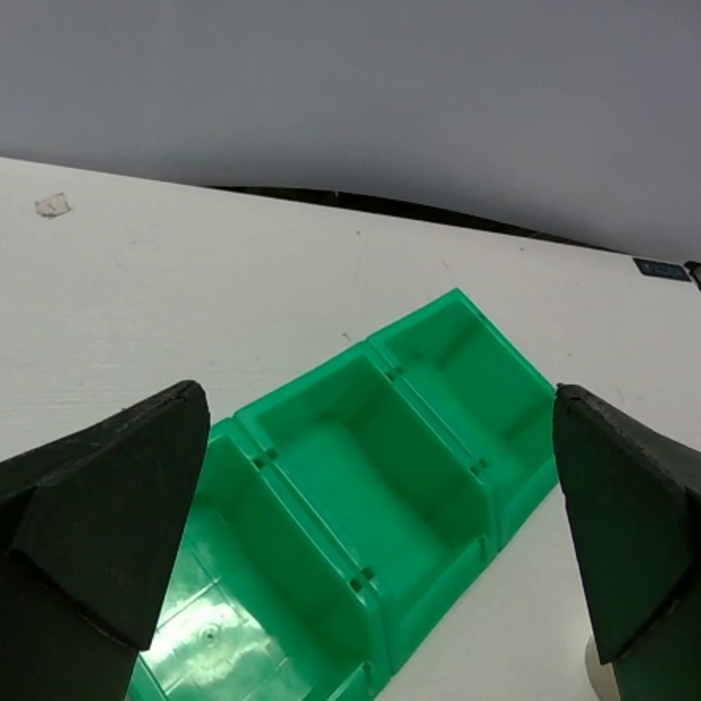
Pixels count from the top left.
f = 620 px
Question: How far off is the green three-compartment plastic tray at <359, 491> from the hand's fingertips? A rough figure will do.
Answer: around 0.34 m

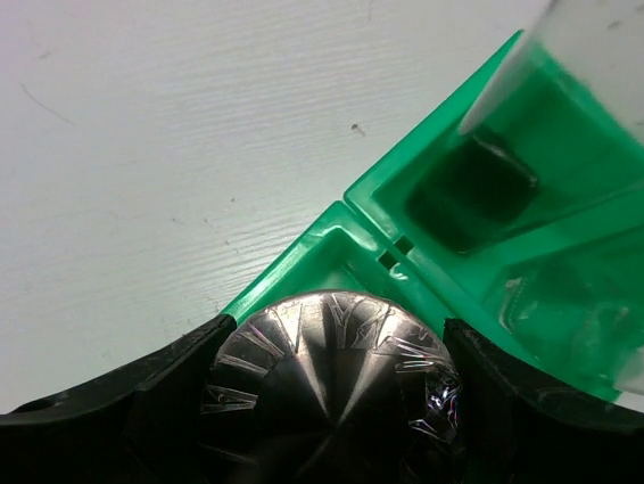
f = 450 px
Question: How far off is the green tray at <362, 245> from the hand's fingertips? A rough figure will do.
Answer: around 0.06 m

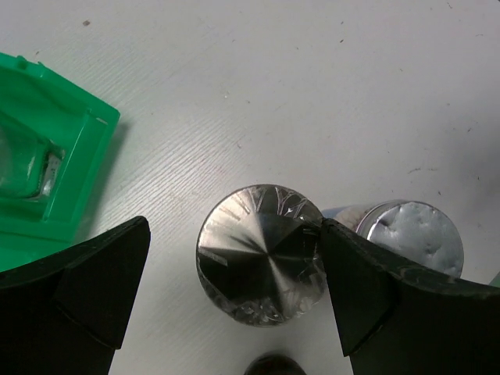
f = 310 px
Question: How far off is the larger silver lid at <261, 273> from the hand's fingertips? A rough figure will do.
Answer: around 0.03 m

